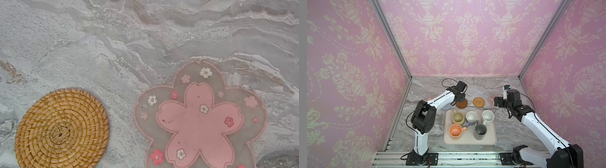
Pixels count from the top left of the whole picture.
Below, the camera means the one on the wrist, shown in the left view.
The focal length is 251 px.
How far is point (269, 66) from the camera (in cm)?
31.6
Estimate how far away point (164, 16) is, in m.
0.353
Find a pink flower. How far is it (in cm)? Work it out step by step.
Position in the image: (201, 129)
Edge pixels: (158, 124), (241, 128)
Apparent size = sqrt((241 - 158)^2 + (128 - 124)^2) = 83 px
True size: about 9.4 cm
Distance from the camera = focal length * true size / apparent size = 251 * 9.4 / 83 = 28.4 cm
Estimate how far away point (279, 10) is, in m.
0.349
